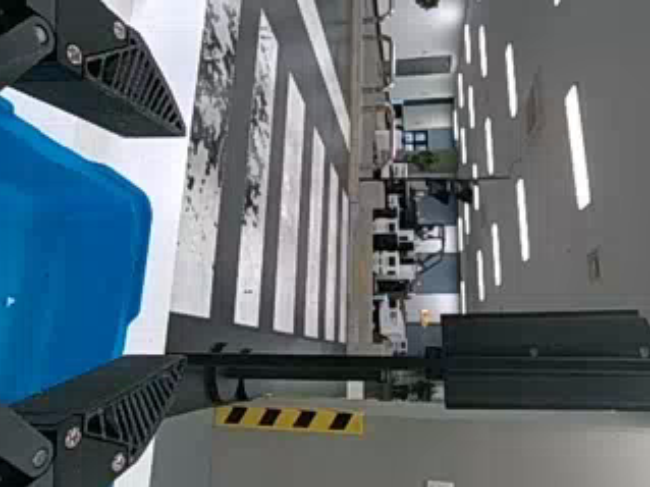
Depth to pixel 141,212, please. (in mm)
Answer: Close to 428 millimeters.
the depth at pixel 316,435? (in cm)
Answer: It's roughly 221.9 centimeters from the lens.
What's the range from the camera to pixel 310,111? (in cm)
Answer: Around 462.8 centimeters.
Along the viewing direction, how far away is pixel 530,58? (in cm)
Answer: About 544.4 centimeters from the camera.
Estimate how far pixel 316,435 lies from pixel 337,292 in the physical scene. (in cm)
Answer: roughly 364.7 centimeters
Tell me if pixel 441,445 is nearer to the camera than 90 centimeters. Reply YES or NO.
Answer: NO
